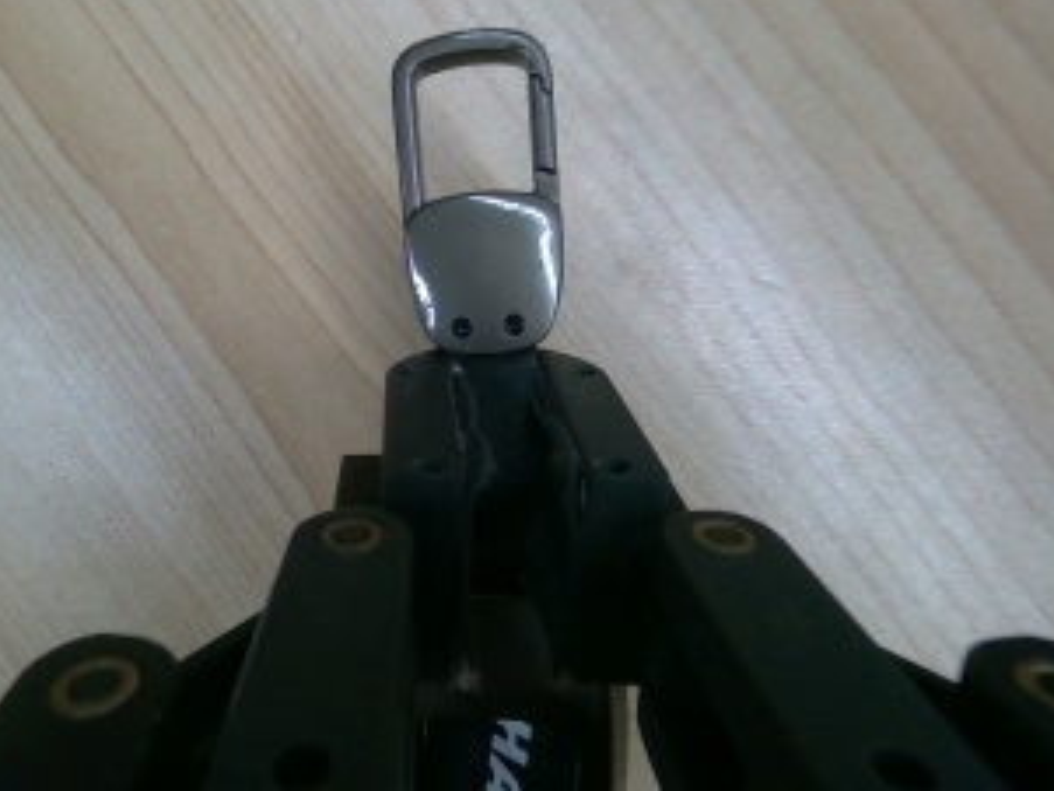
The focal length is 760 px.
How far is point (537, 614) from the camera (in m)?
0.09
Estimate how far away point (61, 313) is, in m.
0.14
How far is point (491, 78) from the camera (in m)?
0.13
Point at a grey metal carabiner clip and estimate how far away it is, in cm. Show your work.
Location: (481, 236)
Opposite edges: (468, 33), (490, 351)
Size in the image = √((490 - 468)² + (351 - 33)²) = 319 px
True size ≈ 3.8 cm
Distance from the camera = focal length × true size / size in the image = 760 × 3.8 / 319 = 9.1 cm
